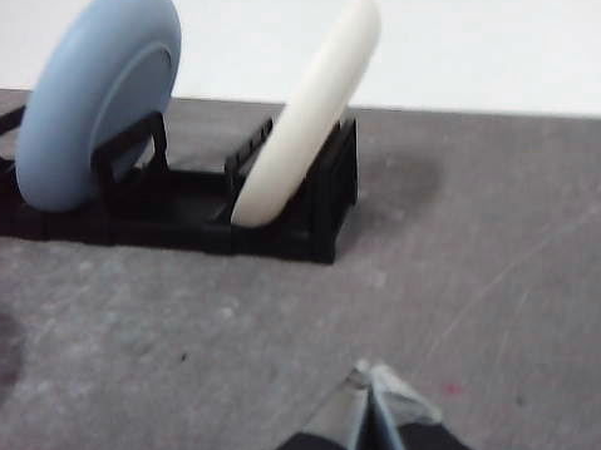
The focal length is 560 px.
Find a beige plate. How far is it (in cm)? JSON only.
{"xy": [313, 112], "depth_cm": 33.8}
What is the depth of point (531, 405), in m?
0.306
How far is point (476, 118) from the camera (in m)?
0.714
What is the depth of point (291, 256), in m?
0.429
